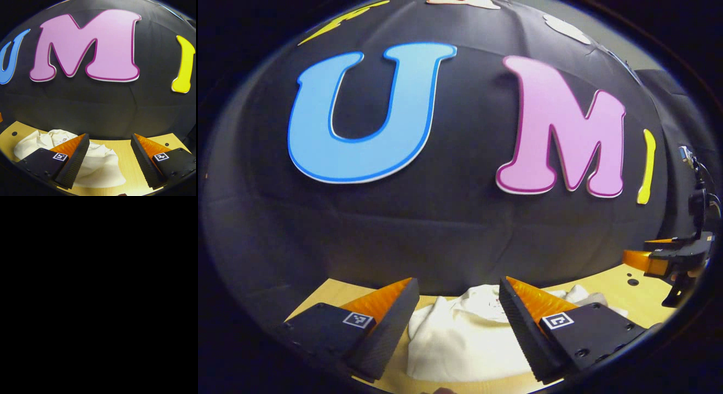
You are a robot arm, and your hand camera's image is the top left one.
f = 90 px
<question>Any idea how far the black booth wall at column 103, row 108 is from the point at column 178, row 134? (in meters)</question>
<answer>0.606 meters</answer>
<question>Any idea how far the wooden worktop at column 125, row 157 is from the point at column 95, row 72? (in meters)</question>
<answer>0.387 meters</answer>
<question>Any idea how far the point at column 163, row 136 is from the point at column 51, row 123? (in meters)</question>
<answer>0.623 meters</answer>
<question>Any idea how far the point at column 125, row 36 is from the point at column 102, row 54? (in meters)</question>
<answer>0.105 meters</answer>
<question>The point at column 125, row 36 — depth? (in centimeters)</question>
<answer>19.8 centimeters</answer>
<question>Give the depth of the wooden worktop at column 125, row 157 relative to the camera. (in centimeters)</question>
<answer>26.9 centimeters</answer>
